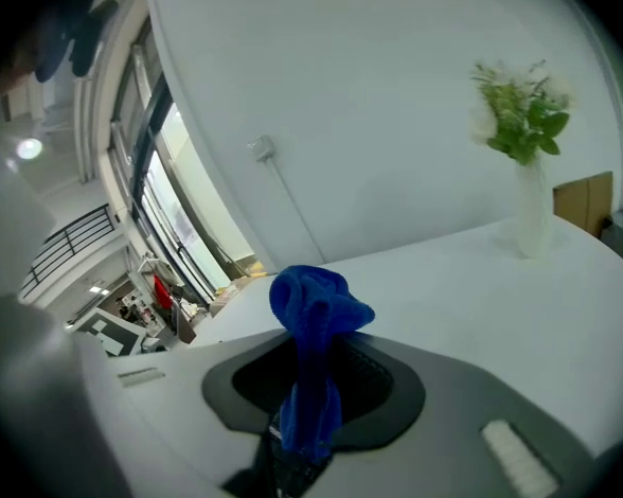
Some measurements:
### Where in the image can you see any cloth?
<313, 299>

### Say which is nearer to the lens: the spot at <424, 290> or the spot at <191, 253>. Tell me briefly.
The spot at <424, 290>, it seems.

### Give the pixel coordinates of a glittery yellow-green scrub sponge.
I don't see a glittery yellow-green scrub sponge.

